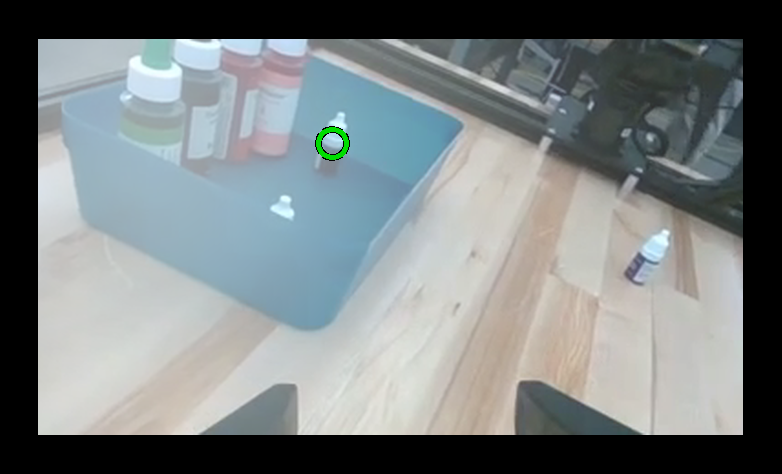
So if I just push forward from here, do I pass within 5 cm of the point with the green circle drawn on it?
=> yes
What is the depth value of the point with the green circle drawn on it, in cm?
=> 47.2 cm, roughly.
